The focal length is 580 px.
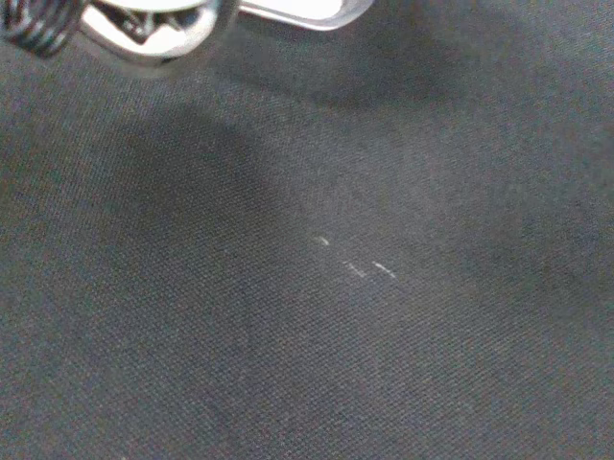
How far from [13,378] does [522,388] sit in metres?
0.099

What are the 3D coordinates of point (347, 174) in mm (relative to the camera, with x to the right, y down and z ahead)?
(9, -13, 138)

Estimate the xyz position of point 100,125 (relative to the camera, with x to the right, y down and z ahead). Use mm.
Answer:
(-46, -23, 129)

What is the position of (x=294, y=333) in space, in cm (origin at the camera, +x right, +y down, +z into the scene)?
(-0.3, 2.1, 11.8)

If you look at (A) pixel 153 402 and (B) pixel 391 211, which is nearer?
(A) pixel 153 402

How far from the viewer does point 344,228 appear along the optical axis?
13.1 centimetres

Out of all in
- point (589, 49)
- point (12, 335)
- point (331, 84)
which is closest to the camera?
point (12, 335)

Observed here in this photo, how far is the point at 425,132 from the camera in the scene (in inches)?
5.84

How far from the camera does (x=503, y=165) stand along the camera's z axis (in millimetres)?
149

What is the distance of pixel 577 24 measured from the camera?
0.179 meters

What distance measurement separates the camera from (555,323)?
0.434 ft

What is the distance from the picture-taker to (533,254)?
139mm

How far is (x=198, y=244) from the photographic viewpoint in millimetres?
122

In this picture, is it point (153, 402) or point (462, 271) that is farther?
point (462, 271)

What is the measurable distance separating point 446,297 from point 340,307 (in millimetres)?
25

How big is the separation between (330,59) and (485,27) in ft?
0.167

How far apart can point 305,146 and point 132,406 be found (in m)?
0.069

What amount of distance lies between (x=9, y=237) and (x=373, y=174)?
7.9cm

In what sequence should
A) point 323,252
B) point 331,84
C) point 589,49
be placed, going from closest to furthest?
point 323,252
point 331,84
point 589,49

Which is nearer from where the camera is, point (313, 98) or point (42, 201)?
point (42, 201)

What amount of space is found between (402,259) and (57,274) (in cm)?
7.1

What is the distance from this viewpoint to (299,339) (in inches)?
4.64

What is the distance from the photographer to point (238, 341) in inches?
4.52
